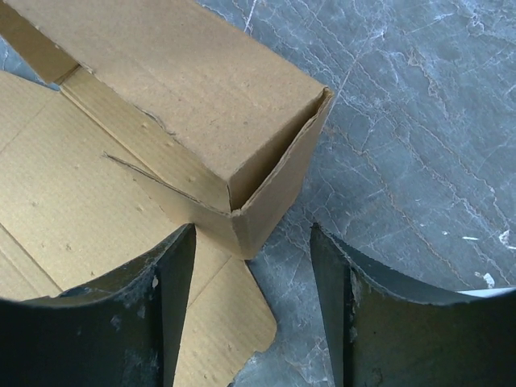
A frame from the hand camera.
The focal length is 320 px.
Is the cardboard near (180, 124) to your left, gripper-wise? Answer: Yep.
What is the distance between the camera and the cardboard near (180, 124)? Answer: 92 mm.
